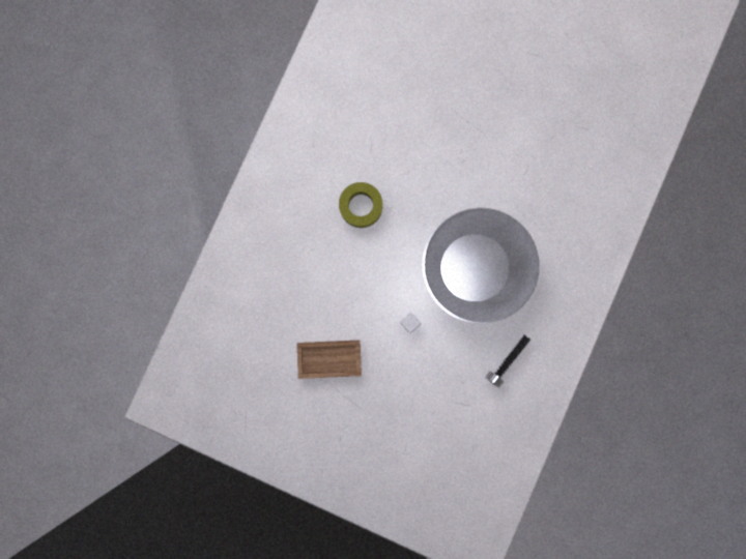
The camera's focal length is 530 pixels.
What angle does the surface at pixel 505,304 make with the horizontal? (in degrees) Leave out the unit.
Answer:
54
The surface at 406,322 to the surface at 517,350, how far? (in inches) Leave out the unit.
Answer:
5.7
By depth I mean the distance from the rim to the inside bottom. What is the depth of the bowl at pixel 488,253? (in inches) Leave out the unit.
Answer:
1.6
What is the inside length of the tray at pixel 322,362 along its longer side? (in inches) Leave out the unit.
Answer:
2.7
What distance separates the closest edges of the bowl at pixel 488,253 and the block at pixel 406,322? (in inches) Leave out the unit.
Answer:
1.4
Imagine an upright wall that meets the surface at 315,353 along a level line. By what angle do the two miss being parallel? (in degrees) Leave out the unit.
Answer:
90
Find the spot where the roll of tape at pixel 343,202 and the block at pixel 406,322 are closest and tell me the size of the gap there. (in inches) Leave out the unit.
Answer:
4.9
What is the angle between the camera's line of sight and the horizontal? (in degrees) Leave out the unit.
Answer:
87
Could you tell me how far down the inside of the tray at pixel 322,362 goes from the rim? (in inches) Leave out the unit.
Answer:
0.3
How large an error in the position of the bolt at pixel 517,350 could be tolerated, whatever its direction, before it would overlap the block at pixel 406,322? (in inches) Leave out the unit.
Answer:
4.2
